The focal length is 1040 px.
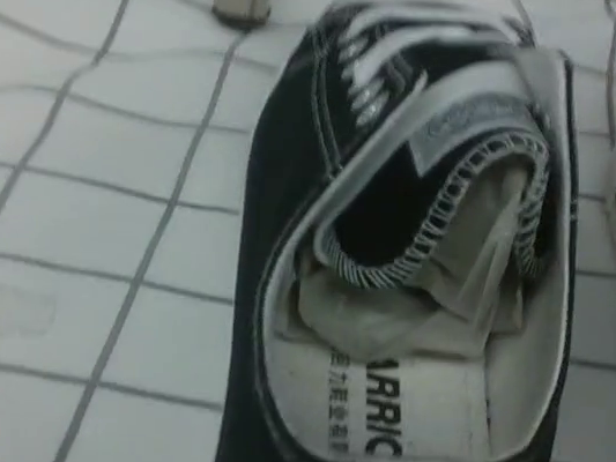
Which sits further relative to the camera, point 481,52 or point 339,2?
point 339,2

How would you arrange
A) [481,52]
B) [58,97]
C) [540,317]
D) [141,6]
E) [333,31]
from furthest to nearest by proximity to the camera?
[141,6], [58,97], [333,31], [481,52], [540,317]

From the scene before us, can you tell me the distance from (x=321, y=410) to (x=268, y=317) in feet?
0.154

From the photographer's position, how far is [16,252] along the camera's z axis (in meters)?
0.305

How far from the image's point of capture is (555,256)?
0.224 m

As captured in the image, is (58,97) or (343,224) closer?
(343,224)

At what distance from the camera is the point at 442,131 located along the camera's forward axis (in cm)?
23.0

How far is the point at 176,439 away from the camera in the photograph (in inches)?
10.16

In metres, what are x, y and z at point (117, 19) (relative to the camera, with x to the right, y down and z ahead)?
(-0.072, -0.080, 0.408)

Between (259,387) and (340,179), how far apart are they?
0.057 meters

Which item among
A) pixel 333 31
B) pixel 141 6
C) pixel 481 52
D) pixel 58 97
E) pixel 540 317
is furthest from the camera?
pixel 141 6

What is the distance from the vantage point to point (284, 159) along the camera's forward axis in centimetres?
26.0

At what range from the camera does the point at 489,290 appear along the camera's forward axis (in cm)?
23.7

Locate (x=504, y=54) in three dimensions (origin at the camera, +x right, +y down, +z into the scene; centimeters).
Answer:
(4.8, -4.3, 25.7)

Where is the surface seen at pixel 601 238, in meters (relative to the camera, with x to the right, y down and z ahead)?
(0.095, 0.002, 0.337)

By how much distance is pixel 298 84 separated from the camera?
0.996 ft

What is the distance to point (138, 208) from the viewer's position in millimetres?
324

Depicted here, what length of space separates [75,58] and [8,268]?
0.374 feet

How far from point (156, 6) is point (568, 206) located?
0.790 feet

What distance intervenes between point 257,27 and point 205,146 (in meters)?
0.081

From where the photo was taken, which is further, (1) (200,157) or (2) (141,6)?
(2) (141,6)

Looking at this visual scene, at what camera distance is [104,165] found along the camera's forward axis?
339mm

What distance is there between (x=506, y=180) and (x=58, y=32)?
8.97 inches
